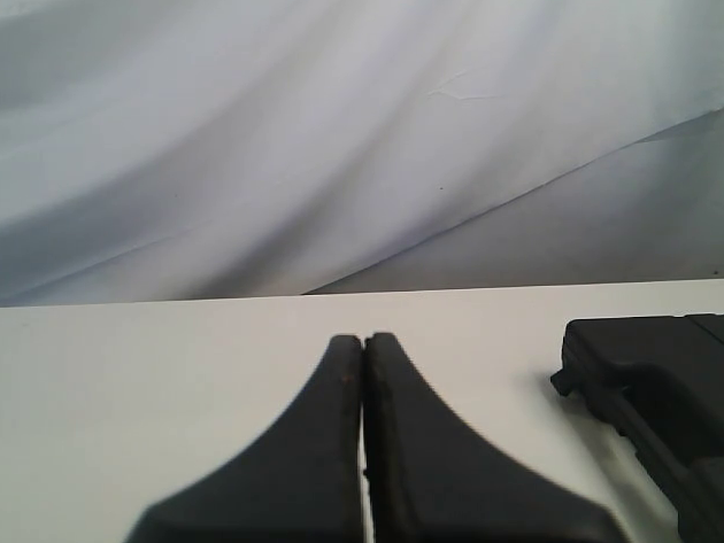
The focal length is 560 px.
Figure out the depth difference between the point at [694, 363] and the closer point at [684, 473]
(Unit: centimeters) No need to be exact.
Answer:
9 centimetres
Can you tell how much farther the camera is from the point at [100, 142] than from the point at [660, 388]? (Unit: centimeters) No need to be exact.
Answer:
44 centimetres
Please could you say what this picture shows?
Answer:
It shows a robot gripper's dark fingers over a mostly bare, pale surface, with a black object to the right and white fabric behind.
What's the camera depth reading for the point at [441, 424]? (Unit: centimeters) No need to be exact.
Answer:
8 centimetres
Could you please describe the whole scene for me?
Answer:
A pale, flat surface stretches across the view, with a dark object resting at its right side and hanging white fabric behind it. Two dark gripper fingers reach in from the bottom centre, close together. Most of the surface is empty.
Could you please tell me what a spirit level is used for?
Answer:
A spirit level is used to check whether a surface is perfectly horizontal or vertical.
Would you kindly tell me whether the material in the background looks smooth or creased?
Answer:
It looks creased, with soft diagonal folds running across it.
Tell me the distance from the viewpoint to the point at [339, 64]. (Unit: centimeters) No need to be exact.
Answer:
87 centimetres
